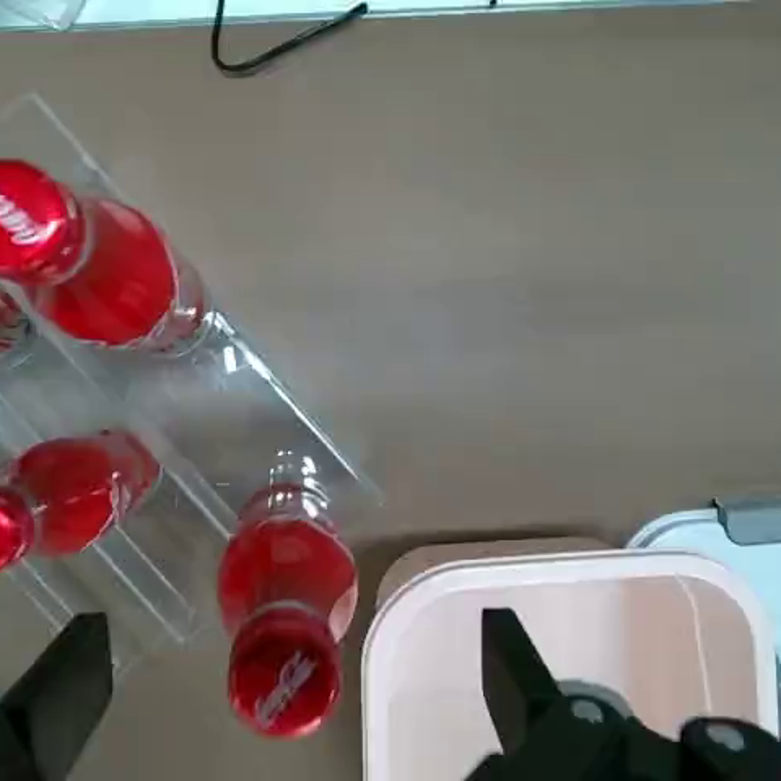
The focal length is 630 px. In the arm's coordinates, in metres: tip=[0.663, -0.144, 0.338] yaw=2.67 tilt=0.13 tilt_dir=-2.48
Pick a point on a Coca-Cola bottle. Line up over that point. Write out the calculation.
Coca-Cola bottle: at (283, 606)
Spot straight below the gripper: (301, 574)
Gap right in the picture: about -0.005 m
Gap up in the picture: about -0.004 m
Picture right, in the arm's axes = (cos(yaw), sin(yaw)) = (cos(2.67), sin(2.67)) = (-0.891, 0.454)
Picture up, in the arm's axes = (-sin(yaw), cos(yaw)) = (-0.454, -0.891)
Move = gap right * picture right + gap up * picture up = -0.005 * (-0.891, 0.454) + (-0.004) * (-0.454, -0.891) = (0.006, 0.001) m
Target = tip + move = (0.663, -0.144) + (0.006, 0.001) = (0.669, -0.143) m
Distance to move = sqrt(0.006^2 + 0.001^2) = 0.006 m
Lined up before the move (within 0.02 m)? 0.006 < 0.02, so yes
